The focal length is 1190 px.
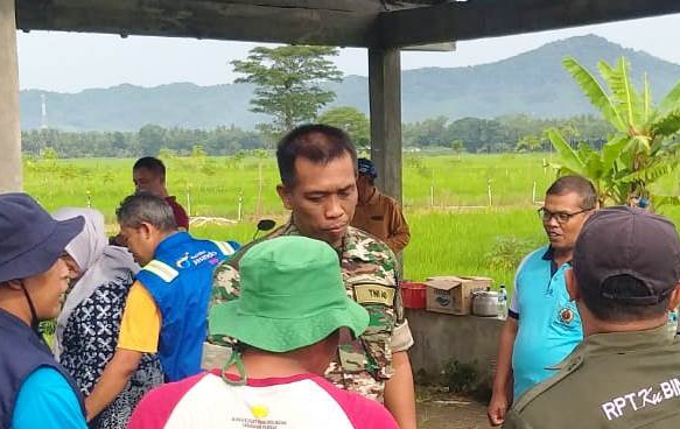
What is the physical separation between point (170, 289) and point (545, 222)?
141cm

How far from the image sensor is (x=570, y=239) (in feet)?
14.2

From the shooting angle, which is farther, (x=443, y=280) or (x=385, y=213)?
(x=443, y=280)

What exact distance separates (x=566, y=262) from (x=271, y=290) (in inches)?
96.9

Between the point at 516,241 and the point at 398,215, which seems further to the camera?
the point at 516,241

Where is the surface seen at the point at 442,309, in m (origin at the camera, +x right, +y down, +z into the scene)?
(0.76, 0.70, 8.79)

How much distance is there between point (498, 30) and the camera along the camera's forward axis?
32.1 ft

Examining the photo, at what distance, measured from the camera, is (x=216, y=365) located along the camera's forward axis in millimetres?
2765

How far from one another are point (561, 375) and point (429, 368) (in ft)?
22.7

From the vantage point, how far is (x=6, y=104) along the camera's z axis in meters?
4.82

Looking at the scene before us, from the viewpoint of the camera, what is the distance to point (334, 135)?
10.3ft

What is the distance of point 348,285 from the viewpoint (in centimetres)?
305

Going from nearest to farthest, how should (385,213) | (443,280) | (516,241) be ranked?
1. (385,213)
2. (443,280)
3. (516,241)

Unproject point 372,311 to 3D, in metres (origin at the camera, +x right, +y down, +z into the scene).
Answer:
(0.08, 0.25, 3.07)

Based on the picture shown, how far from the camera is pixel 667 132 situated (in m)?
10.4

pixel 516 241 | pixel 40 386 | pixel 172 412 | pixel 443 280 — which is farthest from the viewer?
pixel 516 241

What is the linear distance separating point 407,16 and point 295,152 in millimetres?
7449

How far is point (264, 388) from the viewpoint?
1.97 meters

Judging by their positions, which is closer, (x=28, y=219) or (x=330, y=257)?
(x=330, y=257)

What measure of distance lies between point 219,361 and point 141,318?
45.8 inches

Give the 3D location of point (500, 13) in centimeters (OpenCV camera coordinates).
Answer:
(129, -160, 970)

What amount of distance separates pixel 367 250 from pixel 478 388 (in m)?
5.65

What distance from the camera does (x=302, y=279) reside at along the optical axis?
6.60 ft
